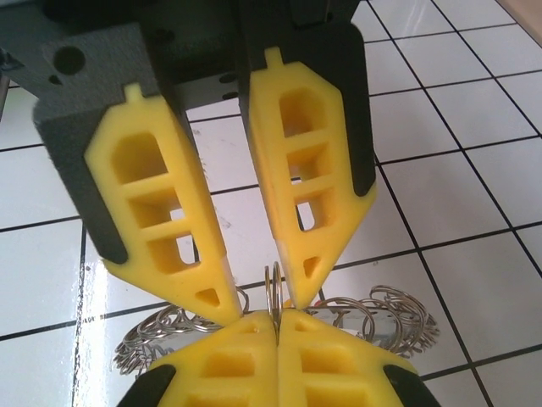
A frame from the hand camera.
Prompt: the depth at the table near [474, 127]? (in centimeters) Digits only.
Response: 38.5

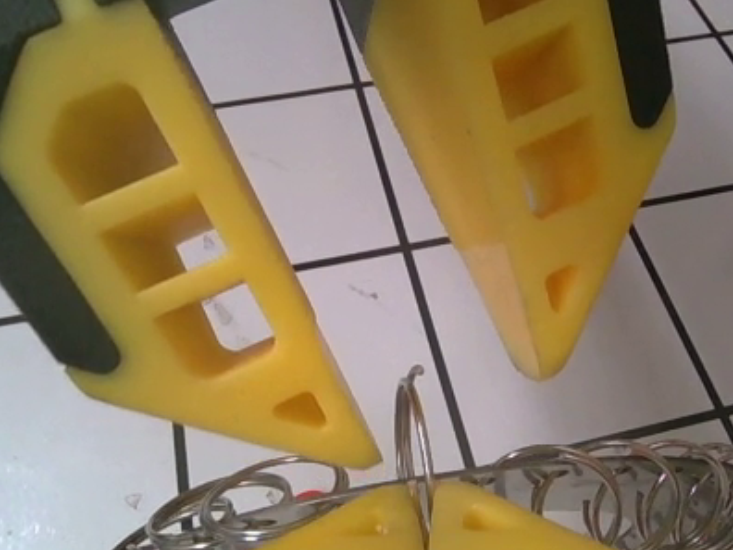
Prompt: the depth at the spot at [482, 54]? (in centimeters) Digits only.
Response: 8.0

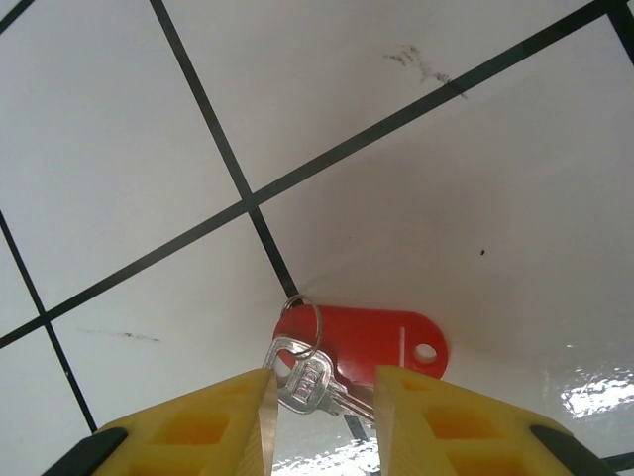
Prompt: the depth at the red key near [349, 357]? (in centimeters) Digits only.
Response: 10.9

